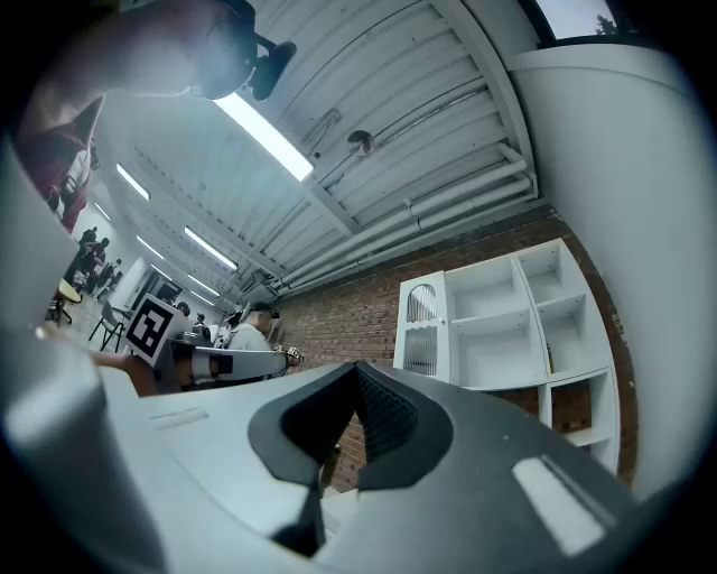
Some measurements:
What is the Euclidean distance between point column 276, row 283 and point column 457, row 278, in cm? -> Close to 295.9 cm.
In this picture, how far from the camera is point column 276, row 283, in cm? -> It's 298.0 cm away.
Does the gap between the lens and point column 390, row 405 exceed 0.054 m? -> Yes
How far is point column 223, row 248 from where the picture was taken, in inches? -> Around 109.1 in.
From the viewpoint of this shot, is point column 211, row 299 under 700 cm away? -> Yes
